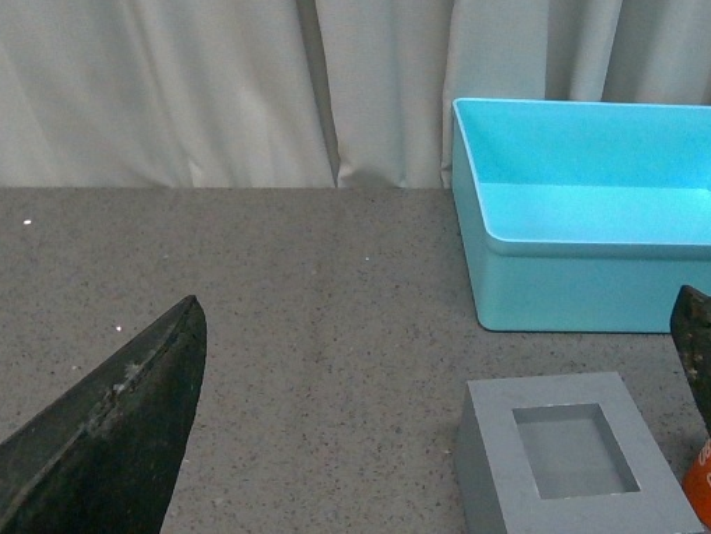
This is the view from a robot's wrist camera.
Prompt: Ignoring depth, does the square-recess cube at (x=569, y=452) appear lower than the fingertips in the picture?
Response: Yes

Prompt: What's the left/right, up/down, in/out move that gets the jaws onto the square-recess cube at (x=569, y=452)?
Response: Right 9.1 centimetres; down 19.2 centimetres; forward 11.0 centimetres

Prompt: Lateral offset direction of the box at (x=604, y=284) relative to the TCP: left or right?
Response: Right

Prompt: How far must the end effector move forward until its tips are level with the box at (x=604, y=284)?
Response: About 24.5 centimetres

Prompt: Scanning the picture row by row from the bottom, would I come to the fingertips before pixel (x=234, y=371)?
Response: No

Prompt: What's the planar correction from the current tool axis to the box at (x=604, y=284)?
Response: Right 15.5 centimetres; down 18.6 centimetres

